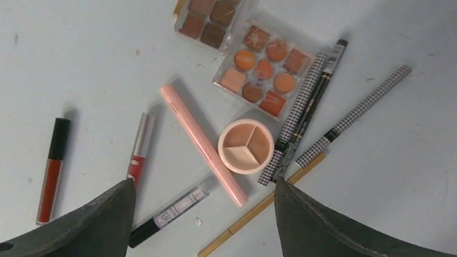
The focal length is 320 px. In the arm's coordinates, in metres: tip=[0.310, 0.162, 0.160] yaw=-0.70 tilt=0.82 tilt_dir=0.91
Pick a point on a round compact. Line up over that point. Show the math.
Round compact: at (245, 146)
Spot straight below the gripper: (209, 158)
Gap right in the image ≈ 0.033 m
Gap up in the image ≈ 0.012 m
Image right, in the arm's axes = (cos(yaw), sin(yaw)) = (cos(-0.70), sin(-0.70)) = (0.765, -0.644)
Image up, in the arm's axes = (-sin(yaw), cos(yaw)) = (0.644, 0.765)
Move = gap right × image right + gap up × image up = 0.033 × (0.765, -0.644) + 0.012 × (0.644, 0.765) = (0.033, -0.012) m
Target = tip + move = (0.310, 0.162) + (0.033, -0.012) = (0.343, 0.150) m
Distance to move = √(0.033² + (-0.012)²) = 0.035 m
Lined up to begin with (within 0.02 m)? 0.035 ≥ 0.02, so no
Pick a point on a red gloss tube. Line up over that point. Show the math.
Red gloss tube: at (146, 121)
Spot straight below the gripper: (209, 158)
Gap right in the image ≈ -0.056 m
Gap up in the image ≈ 0.034 m
Image right, in the arm's axes = (cos(yaw), sin(yaw)) = (cos(-0.70), sin(-0.70)) = (0.765, -0.644)
Image up, in the arm's axes = (-sin(yaw), cos(yaw)) = (0.644, 0.765)
Move = gap right × image right + gap up × image up = -0.056 × (0.765, -0.644) + 0.034 × (0.644, 0.765) = (-0.021, 0.062) m
Target = tip + move = (0.310, 0.162) + (-0.021, 0.062) = (0.289, 0.224) m
Distance to move = √((-0.021)² + 0.062²) = 0.065 m
Lined up to begin with (within 0.02 m)? 0.065 ≥ 0.02, so no
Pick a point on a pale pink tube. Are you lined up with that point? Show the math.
Pale pink tube: at (202, 143)
Spot straight below the gripper: (209, 158)
Gap right in the image ≈ -0.006 m
Gap up in the image ≈ 0.015 m
Image right, in the arm's axes = (cos(yaw), sin(yaw)) = (cos(-0.70), sin(-0.70)) = (0.765, -0.644)
Image up, in the arm's axes = (-sin(yaw), cos(yaw)) = (0.644, 0.765)
Move = gap right × image right + gap up × image up = -0.006 × (0.765, -0.644) + 0.015 × (0.644, 0.765) = (0.005, 0.015) m
Target = tip + move = (0.310, 0.162) + (0.005, 0.015) = (0.315, 0.177) m
Distance to move = √(0.005² + 0.015²) = 0.016 m
Lined up (within 0.02 m)? 0.016 < 0.02, so yes
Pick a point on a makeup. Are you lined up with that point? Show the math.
Makeup: at (63, 123)
Spot straight below the gripper: (209, 158)
Gap right in the image ≈ -0.134 m
Gap up in the image ≈ 0.032 m
Image right, in the arm's axes = (cos(yaw), sin(yaw)) = (cos(-0.70), sin(-0.70)) = (0.765, -0.644)
Image up, in the arm's axes = (-sin(yaw), cos(yaw)) = (0.644, 0.765)
Move = gap right × image right + gap up × image up = -0.134 × (0.765, -0.644) + 0.032 × (0.644, 0.765) = (-0.082, 0.111) m
Target = tip + move = (0.310, 0.162) + (-0.082, 0.111) = (0.228, 0.273) m
Distance to move = √((-0.082)² + 0.111²) = 0.138 m
Lined up (within 0.02 m)? 0.138 ≥ 0.02, so no
